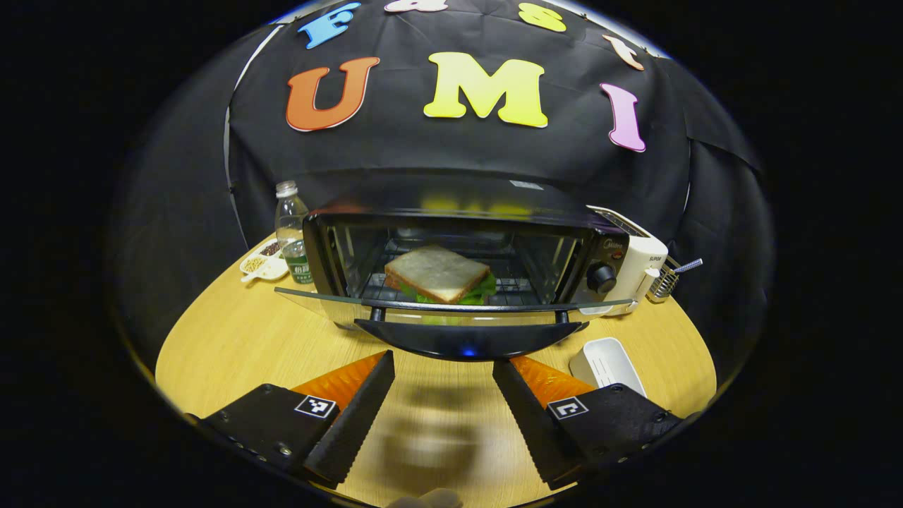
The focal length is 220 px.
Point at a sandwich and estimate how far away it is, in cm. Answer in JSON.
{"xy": [437, 274], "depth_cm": 28.2}
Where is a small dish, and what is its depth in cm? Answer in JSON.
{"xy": [269, 264], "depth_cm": 37.6}
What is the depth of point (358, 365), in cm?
11.2
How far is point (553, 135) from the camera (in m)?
0.514
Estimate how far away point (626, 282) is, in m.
0.277
